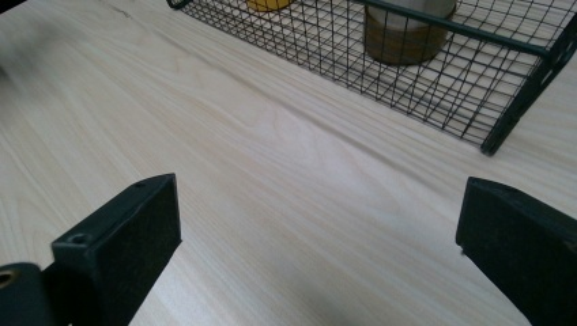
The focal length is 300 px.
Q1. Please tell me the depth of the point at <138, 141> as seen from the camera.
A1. 9.6 inches.

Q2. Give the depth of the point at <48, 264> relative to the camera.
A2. 7.7 inches.

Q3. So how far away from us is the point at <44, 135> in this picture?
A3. 10.5 inches.

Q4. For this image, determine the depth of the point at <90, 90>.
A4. 11.5 inches.

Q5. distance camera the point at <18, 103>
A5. 11.7 inches.

